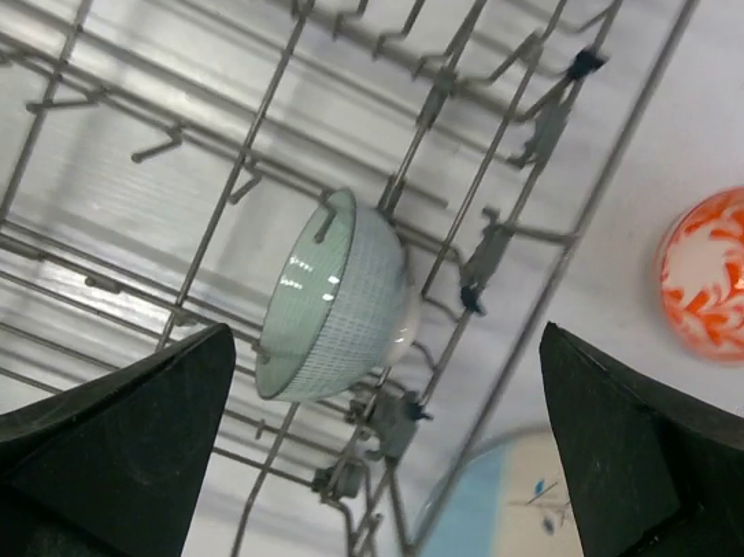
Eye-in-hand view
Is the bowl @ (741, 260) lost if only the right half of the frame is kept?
No
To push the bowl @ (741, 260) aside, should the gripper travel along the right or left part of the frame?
Right
